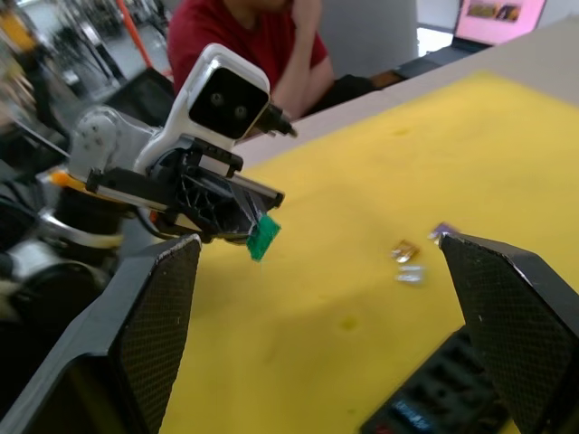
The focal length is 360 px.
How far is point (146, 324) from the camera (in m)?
0.066
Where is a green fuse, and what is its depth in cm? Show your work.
Position in the image: (266, 231)
Edge pixels: (250, 255), (273, 219)
Apparent size = √((273 - 250)² + (255 - 219)²) = 43 px
Actual size ≈ 1.7 cm
Distance = focal length · actual size / apparent size = 360 · 1.7 / 43 = 14.2 cm
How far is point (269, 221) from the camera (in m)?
0.145
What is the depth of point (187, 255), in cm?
9.0
